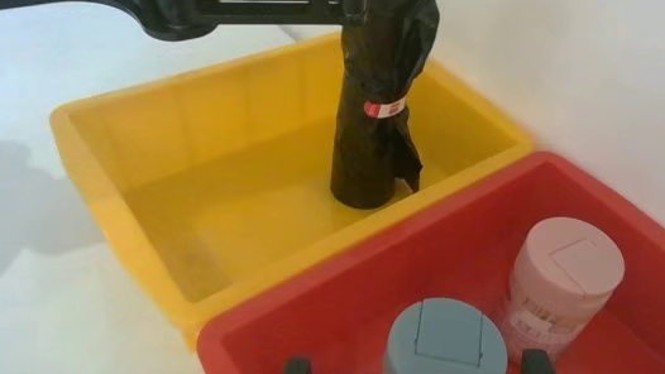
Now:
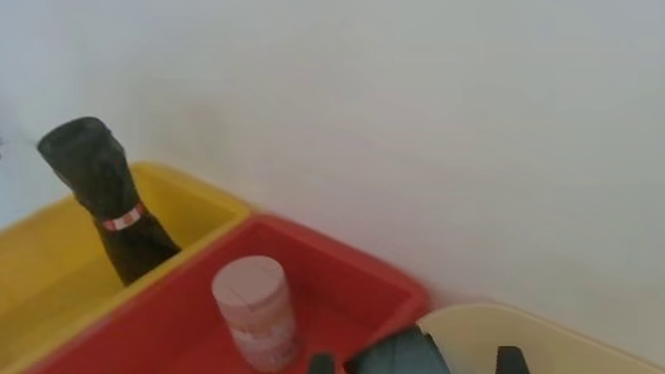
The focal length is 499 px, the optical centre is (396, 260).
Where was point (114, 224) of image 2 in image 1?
[379, 110]
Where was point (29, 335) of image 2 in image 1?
[213, 211]
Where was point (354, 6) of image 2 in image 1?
out of view
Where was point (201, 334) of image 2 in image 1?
[433, 282]
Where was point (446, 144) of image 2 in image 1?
out of view
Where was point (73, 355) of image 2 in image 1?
[326, 287]
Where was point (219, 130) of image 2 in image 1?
[544, 20]
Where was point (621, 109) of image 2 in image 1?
out of view
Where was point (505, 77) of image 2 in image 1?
out of view
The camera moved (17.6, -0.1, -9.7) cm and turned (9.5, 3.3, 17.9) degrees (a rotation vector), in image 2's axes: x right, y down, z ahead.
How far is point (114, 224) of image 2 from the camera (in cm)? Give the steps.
In image 1: (379, 110)
Lens distortion: small
Corrected for the turn = (379, 110) rotated by (-9.5, -3.3, -17.9) degrees = (320, 211)
Parallax in x = 320 - 114 = 206 px
Pixels from centre = 320 - 396 = -76 px
Depth = (focal length * move right - pixels from centre * move ahead) / parallax = (499 * 17.6 - (-76) * (-9.7)) / 206 = (8782.4 - 737.2) / 206 = 8045.2 / 206 = 39.1 cm
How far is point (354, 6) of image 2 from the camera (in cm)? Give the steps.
In image 1: out of view, so can't triangulate
Depth by eye: about 26.1 cm
